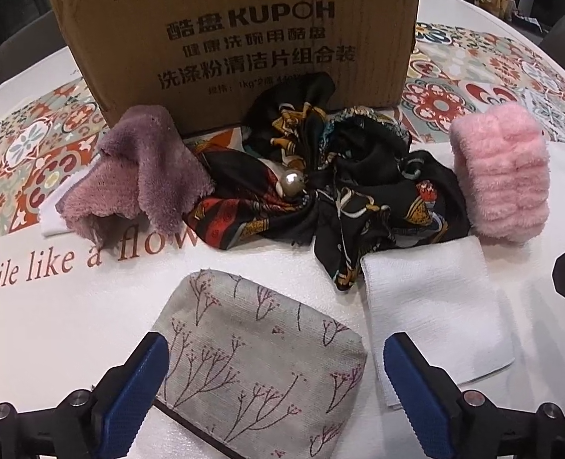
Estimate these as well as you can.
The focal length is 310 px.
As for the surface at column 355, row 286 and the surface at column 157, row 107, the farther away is the surface at column 157, row 107.
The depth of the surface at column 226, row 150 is 18.0 centimeters.
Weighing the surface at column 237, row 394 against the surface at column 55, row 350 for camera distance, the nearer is the surface at column 237, row 394.
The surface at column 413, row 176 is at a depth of 16.9 centimeters.
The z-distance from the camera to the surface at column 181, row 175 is 18.1 centimeters.
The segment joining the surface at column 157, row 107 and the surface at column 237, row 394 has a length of 18.6 centimeters.
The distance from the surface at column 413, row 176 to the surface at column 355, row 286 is 7.3 centimeters.
